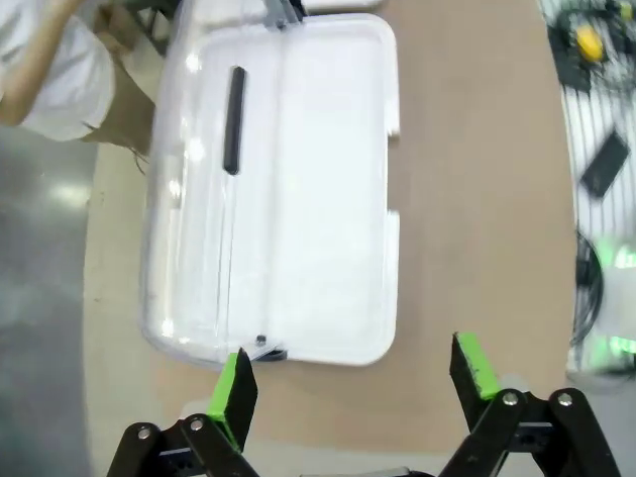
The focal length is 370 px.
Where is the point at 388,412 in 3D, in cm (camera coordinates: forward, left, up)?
(43.2, -9.1, -22.5)

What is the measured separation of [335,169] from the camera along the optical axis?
0.464 metres

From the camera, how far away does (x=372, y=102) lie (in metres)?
0.462

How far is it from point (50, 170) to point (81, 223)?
18.58 inches

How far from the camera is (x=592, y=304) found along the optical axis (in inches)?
19.32

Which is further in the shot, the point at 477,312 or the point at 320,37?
the point at 320,37

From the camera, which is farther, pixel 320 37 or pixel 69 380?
pixel 69 380

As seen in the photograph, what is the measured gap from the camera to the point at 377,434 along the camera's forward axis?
0.431m

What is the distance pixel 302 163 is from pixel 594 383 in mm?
634

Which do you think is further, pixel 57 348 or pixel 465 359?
pixel 57 348

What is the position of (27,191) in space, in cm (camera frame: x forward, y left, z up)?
(173.7, 178.3, 29.7)

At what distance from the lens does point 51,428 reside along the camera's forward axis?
1.545 metres

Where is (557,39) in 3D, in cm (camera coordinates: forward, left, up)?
(54.5, -48.1, 40.1)

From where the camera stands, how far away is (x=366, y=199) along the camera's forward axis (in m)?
0.455

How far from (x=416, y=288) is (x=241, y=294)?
222mm

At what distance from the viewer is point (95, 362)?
1516mm

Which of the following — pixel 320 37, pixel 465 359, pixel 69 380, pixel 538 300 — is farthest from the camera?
pixel 69 380

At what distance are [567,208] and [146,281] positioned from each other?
0.519m

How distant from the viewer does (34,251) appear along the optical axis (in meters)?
1.679

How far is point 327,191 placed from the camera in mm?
463

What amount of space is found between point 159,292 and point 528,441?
323 millimetres

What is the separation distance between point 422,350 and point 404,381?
0.153ft

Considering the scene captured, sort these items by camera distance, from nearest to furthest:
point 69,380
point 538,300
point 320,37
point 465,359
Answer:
point 465,359
point 538,300
point 320,37
point 69,380
